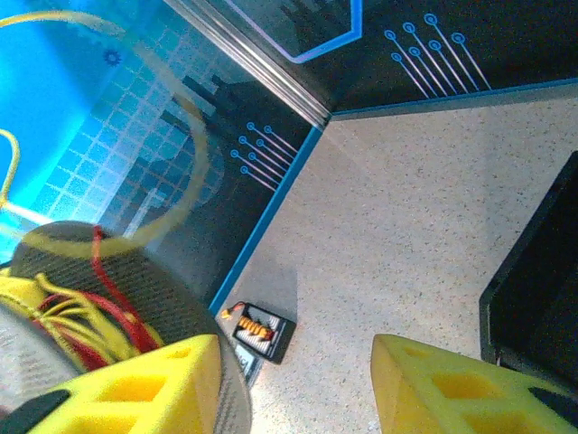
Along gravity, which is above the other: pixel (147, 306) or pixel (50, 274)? Pixel (50, 274)
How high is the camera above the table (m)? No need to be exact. 0.35 meters
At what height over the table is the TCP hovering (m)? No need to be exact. 0.29 meters
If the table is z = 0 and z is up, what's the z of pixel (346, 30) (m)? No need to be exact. 0.16 meters
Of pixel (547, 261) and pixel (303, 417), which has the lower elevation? Pixel (303, 417)
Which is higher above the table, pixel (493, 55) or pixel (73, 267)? Pixel (73, 267)
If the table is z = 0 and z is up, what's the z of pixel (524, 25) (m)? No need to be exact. 0.07 meters
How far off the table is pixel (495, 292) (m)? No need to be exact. 0.08 meters
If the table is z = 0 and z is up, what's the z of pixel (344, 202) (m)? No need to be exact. 0.00 meters
